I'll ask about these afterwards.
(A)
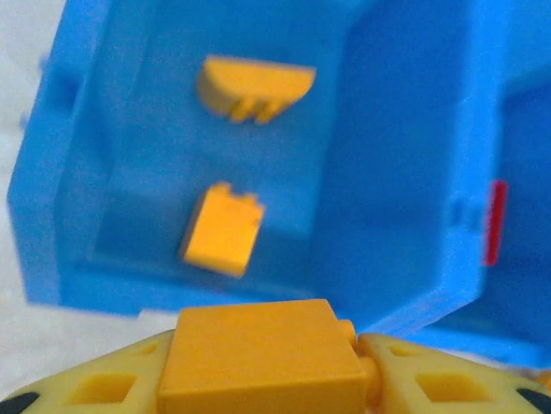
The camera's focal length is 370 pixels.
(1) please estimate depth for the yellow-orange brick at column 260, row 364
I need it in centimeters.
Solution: 7.2 cm
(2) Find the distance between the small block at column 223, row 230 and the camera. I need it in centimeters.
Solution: 18.7 cm
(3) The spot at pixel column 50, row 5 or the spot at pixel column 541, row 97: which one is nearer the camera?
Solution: the spot at pixel column 50, row 5
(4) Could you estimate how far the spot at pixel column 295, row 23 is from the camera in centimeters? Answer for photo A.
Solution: 24.8 cm
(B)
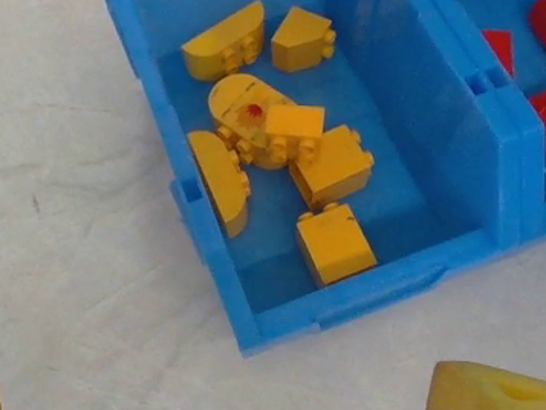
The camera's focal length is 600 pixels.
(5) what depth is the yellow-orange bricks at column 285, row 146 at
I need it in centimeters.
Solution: 33.8 cm
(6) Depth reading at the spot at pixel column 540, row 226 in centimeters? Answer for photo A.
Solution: 25.6 cm
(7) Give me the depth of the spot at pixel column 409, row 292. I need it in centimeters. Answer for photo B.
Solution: 33.9 cm
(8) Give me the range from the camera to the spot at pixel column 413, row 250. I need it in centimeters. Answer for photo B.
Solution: 37.2 cm
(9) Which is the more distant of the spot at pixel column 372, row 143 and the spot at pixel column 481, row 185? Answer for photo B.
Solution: the spot at pixel column 372, row 143
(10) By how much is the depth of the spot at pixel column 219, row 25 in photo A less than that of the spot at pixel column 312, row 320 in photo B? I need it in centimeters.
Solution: 7.8 cm
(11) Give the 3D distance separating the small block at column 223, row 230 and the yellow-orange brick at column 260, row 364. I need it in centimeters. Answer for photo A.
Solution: 11.9 cm
